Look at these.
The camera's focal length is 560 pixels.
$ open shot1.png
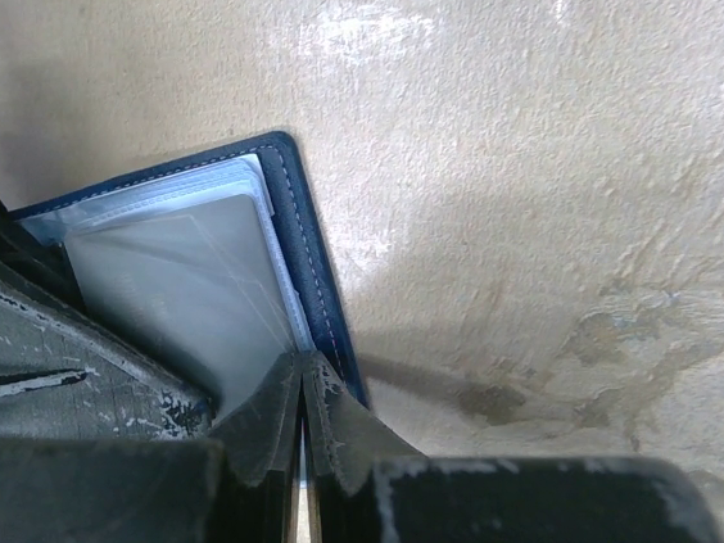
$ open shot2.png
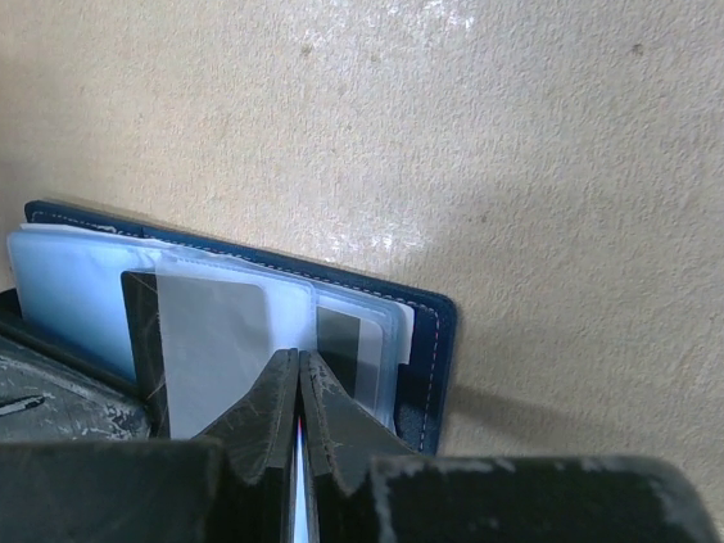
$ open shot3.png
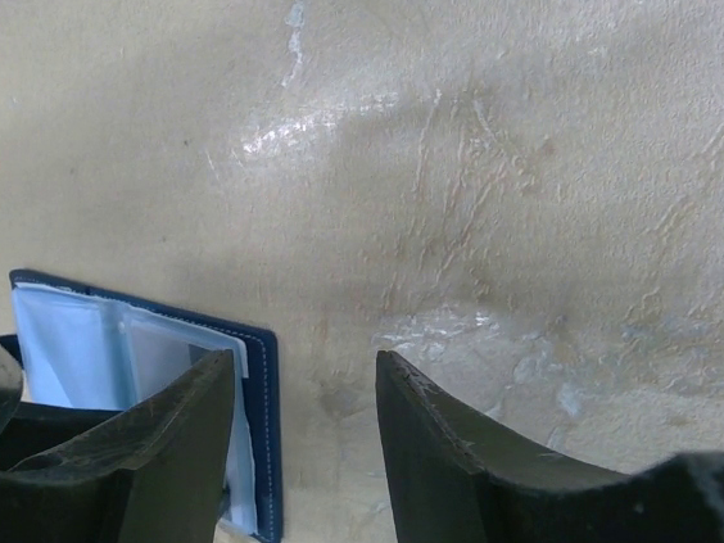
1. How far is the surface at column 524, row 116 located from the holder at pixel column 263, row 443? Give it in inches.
~6.1 in
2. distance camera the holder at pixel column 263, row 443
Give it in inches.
~8.8 in
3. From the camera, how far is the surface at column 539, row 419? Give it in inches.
~6.8 in
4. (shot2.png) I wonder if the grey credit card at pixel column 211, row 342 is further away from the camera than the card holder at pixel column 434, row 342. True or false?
true
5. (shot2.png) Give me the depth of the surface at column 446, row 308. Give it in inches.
~5.3 in
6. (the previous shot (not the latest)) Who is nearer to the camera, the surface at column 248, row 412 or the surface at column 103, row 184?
the surface at column 248, row 412
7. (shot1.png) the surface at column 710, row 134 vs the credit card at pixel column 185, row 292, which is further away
the credit card at pixel column 185, row 292
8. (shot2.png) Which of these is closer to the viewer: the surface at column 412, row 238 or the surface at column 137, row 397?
the surface at column 412, row 238
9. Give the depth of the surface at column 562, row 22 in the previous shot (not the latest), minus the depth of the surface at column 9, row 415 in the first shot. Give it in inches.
-1.0 in
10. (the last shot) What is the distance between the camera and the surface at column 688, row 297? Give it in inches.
~5.8 in
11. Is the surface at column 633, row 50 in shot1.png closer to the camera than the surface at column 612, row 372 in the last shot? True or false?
true
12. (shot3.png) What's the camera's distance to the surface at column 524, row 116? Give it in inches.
~5.9 in
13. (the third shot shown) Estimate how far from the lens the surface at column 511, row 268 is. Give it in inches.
~6.4 in
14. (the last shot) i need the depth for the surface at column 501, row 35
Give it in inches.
~5.7 in
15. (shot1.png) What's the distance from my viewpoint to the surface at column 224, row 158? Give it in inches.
~5.5 in
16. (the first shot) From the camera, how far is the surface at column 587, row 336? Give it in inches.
~4.9 in
